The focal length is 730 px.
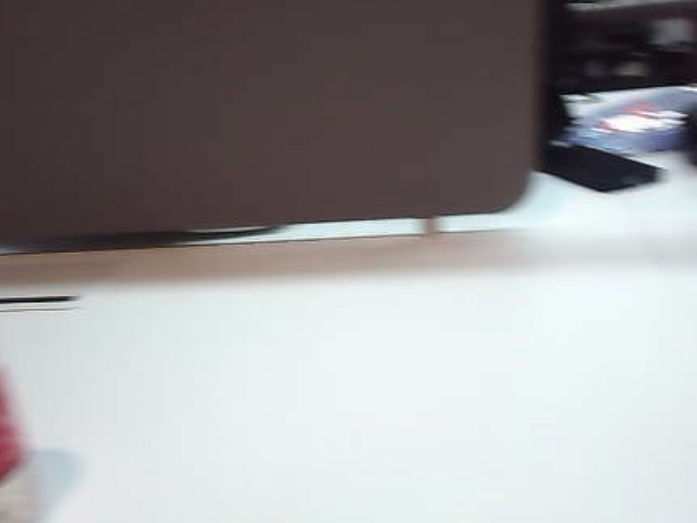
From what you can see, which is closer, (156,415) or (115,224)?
(156,415)

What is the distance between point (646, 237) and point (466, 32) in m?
0.24

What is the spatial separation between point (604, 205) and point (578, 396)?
37.0 centimetres

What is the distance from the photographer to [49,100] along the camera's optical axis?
73.6 cm

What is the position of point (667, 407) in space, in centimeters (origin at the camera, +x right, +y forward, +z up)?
(18.0, 40.8, -8.3)

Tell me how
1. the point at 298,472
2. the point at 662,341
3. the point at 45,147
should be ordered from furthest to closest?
the point at 45,147 → the point at 662,341 → the point at 298,472

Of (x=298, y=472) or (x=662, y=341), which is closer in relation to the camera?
(x=298, y=472)

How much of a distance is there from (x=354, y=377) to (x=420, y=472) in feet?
0.37

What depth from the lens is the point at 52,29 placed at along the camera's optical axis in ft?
2.31

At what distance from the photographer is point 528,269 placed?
2.034ft

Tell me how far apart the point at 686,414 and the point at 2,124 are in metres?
0.68

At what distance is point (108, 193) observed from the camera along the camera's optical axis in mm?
771

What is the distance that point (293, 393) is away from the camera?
474mm

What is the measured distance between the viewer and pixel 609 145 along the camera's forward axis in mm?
917

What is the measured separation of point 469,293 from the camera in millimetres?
588

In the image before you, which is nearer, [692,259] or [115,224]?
[692,259]

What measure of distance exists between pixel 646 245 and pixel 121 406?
45.0 centimetres

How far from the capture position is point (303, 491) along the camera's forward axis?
0.38 metres

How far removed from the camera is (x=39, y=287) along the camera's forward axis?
72.2 cm

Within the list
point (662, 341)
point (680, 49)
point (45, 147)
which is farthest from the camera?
point (680, 49)

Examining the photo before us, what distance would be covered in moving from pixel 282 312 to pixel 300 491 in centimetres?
23.2

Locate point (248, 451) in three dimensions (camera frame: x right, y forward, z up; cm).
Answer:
(-5.8, 41.9, -11.0)

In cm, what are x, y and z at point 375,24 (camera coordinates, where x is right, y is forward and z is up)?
(2.4, 64.1, 20.2)
